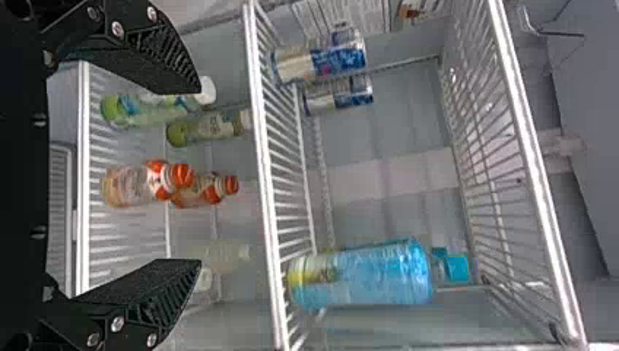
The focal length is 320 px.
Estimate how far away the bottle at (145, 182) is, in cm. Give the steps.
Actual span ≈ 13.8 cm
Edge pixels: (101, 190), (193, 174)
Span in pixels = sqrt((193 - 101)^2 + (190 - 174)^2) = 93 px
Distance = focal length * actual span / span in pixels = 320 * 13.8 / 93 = 47.5 cm
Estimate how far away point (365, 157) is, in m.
0.701
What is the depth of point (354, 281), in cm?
36.2
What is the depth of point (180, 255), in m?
0.631
